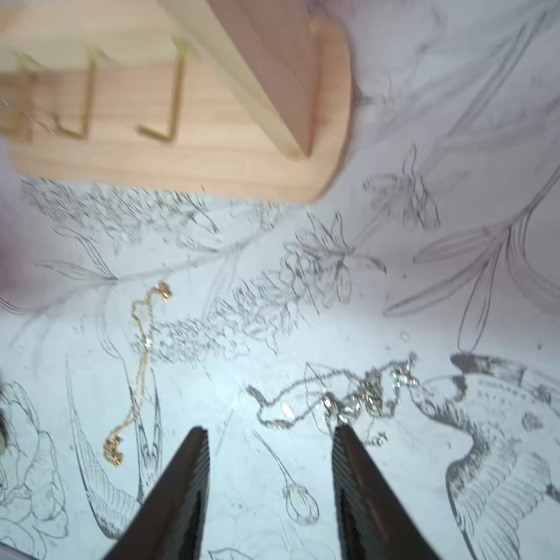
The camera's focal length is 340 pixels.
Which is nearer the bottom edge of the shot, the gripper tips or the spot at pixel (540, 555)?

the spot at pixel (540, 555)

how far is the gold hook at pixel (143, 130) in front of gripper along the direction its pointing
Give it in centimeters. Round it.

15 centimeters

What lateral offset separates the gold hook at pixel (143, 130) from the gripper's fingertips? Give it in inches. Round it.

left: 3 inches

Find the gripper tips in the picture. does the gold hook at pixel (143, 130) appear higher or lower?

higher

